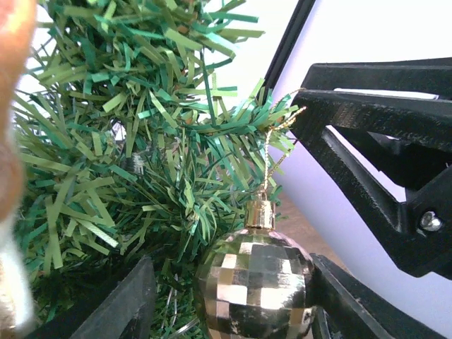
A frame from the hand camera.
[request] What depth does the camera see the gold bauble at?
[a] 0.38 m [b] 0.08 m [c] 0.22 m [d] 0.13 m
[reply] b
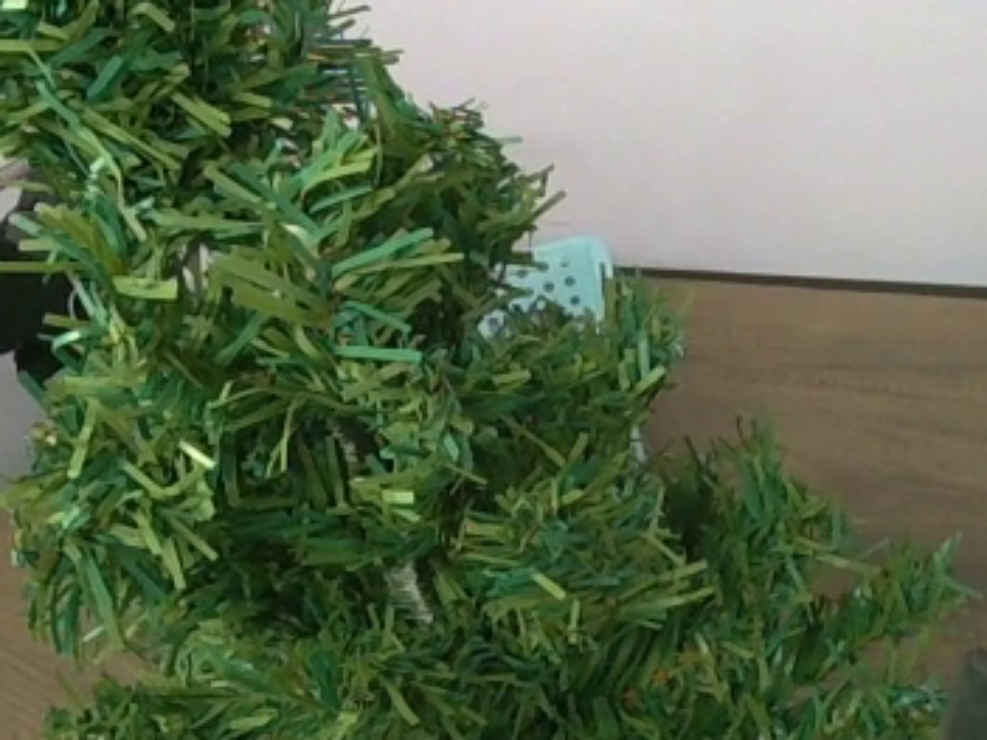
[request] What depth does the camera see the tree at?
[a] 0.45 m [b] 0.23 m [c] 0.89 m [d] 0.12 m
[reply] b
